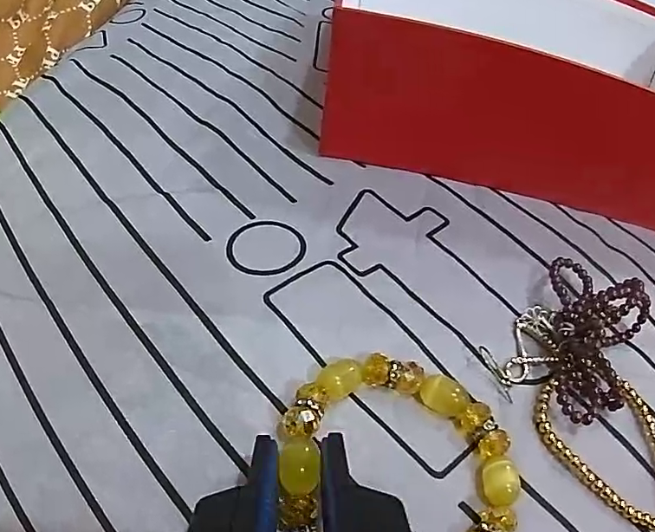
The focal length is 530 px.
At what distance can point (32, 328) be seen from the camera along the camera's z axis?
14.5cm

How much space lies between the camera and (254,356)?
0.150m

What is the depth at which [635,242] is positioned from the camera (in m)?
0.206

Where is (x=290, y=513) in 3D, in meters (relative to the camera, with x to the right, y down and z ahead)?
(-0.008, 0.057, 0.113)

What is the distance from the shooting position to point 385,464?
133mm

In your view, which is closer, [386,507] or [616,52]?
[386,507]

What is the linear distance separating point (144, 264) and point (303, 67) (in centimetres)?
15.5

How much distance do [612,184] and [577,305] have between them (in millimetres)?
74

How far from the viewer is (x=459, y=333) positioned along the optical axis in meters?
0.164

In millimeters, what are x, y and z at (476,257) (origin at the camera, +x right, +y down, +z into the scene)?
(54, -4, 188)

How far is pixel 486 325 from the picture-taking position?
16.8 centimetres

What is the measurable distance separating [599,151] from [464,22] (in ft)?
0.601

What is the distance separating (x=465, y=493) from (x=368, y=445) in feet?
0.097

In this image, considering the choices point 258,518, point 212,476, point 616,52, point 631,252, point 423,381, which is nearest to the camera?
point 258,518

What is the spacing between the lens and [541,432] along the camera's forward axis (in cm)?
14.3

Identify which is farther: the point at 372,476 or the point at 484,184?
the point at 484,184

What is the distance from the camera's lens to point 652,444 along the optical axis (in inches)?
5.65
